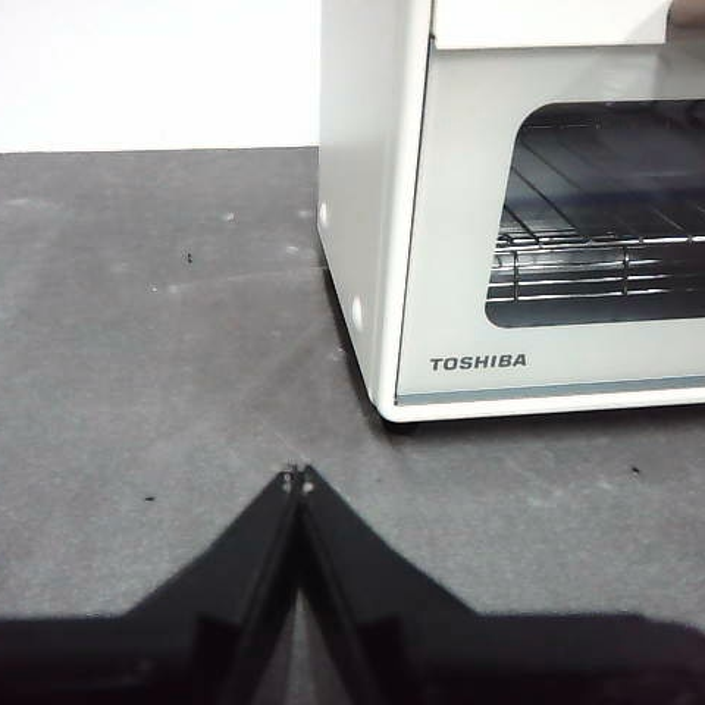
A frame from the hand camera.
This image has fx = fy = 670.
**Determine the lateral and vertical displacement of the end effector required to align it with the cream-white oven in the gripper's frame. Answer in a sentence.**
Slide 0.058 m right and 0.027 m up.

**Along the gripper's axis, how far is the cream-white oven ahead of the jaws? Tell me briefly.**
Looks like 0.137 m.

